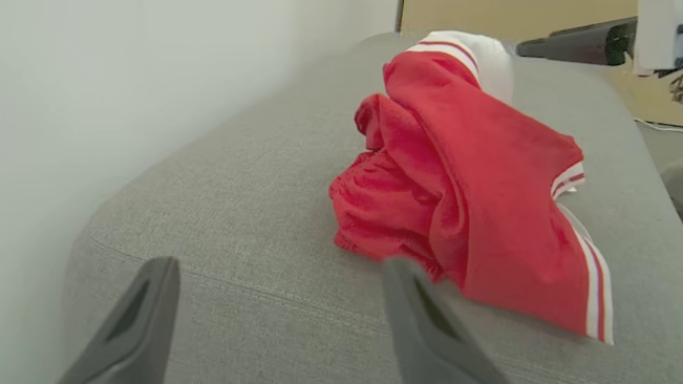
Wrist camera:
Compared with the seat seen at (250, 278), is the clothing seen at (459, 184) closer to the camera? Yes
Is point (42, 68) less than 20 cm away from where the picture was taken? No
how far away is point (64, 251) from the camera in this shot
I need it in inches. 21.7 in
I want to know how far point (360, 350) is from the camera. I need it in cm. 33.4 cm
